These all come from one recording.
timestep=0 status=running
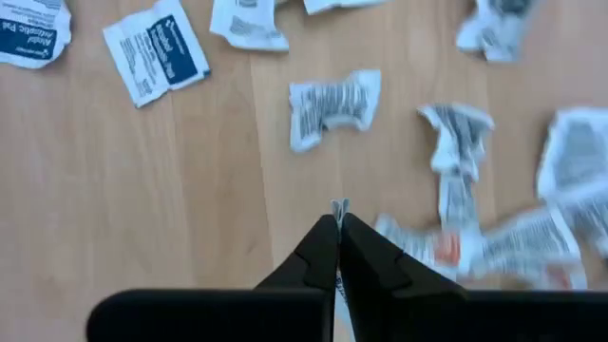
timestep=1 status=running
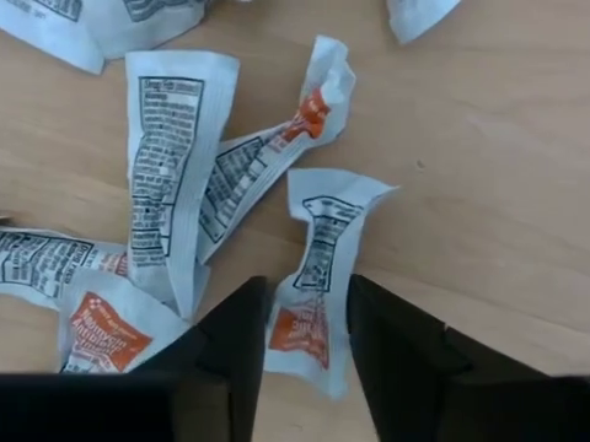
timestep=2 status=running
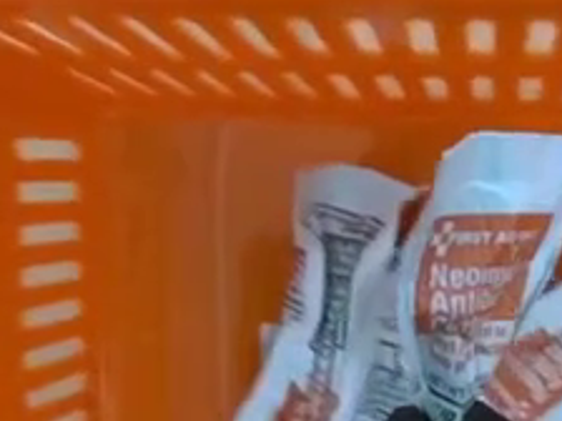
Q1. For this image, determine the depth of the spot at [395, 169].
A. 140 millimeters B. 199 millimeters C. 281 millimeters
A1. A. 140 millimeters

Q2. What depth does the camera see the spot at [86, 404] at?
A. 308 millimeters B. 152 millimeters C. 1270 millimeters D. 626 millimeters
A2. B. 152 millimeters

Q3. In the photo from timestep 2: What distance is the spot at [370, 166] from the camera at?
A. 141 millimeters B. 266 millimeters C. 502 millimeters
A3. A. 141 millimeters

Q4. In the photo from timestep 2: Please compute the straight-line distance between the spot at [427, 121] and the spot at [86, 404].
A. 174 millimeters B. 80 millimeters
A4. B. 80 millimeters

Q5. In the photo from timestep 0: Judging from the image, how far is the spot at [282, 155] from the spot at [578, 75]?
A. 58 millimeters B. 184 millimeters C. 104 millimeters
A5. B. 184 millimeters

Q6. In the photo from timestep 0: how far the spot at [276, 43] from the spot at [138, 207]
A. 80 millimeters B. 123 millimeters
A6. B. 123 millimeters

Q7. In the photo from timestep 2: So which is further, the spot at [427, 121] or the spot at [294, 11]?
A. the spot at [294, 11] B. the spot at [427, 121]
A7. B. the spot at [427, 121]

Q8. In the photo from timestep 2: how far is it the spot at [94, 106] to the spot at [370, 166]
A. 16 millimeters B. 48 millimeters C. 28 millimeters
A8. B. 48 millimeters

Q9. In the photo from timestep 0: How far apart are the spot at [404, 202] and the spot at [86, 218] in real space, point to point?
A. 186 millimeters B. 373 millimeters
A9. A. 186 millimeters

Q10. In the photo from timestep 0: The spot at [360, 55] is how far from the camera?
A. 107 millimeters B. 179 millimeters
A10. B. 179 millimeters

